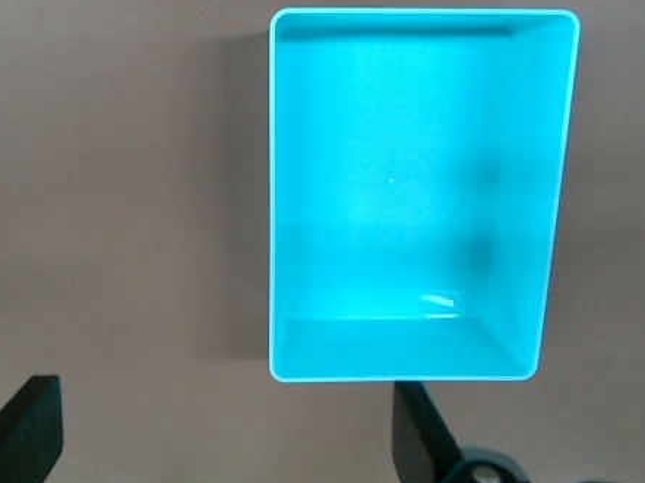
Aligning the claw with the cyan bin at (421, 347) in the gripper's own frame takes 15cm to the right and 12cm down.
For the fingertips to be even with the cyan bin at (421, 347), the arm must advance 32cm.
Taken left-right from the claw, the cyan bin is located 15cm to the right.
